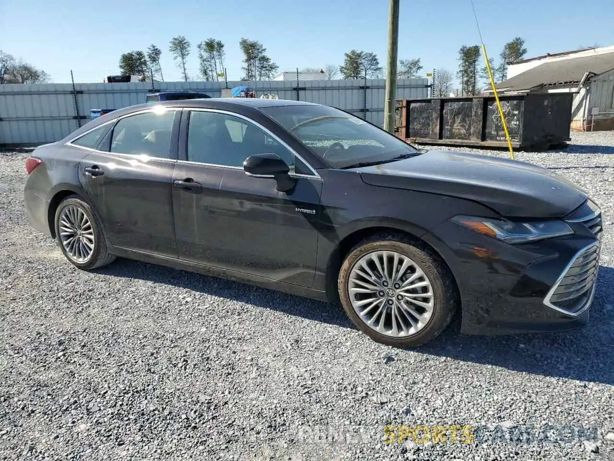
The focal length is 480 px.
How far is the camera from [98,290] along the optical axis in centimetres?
434

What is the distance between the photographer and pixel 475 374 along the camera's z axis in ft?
9.48

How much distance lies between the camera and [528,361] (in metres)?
3.02

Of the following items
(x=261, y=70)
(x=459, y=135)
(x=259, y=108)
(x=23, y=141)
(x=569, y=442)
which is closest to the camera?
(x=569, y=442)

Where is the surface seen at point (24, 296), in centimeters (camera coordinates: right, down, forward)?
(-251, 59, 422)

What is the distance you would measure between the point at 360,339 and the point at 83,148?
3292 millimetres

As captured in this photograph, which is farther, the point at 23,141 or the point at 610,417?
the point at 23,141

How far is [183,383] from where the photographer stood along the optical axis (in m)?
2.85

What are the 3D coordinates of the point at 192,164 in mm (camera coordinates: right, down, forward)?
(-945, -545, 3926)

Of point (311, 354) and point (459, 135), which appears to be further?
point (459, 135)

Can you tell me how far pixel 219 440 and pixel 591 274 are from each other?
247 centimetres

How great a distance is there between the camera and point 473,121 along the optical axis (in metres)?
13.7

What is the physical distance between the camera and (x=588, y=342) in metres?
3.19

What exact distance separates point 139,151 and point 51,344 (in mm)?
1806

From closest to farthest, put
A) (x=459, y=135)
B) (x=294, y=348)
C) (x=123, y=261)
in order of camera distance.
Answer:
(x=294, y=348) < (x=123, y=261) < (x=459, y=135)

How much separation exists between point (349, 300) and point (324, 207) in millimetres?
680

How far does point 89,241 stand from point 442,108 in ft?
40.2

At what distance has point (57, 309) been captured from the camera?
3.94m

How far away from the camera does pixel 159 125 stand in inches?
166

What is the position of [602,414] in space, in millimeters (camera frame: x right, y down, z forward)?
(1532, 951, 2463)

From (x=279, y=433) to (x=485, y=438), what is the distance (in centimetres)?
101

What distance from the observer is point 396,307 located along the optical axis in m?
3.18

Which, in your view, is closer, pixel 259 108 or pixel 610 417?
pixel 610 417
